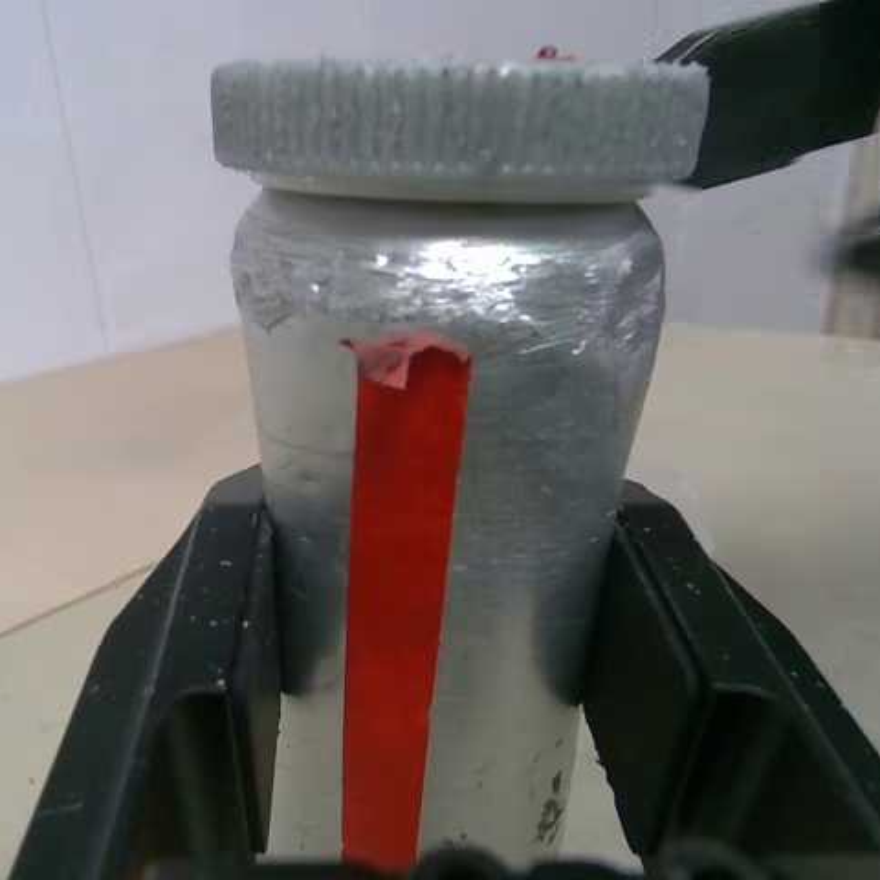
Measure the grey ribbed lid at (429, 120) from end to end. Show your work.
True span ≈ 4.2 cm
Endpoints: (213, 118), (702, 124)
Apparent span = √((702 − 213)² + (124 − 118)²) = 489 px
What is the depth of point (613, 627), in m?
0.073
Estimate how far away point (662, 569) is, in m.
0.069
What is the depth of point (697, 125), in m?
0.061
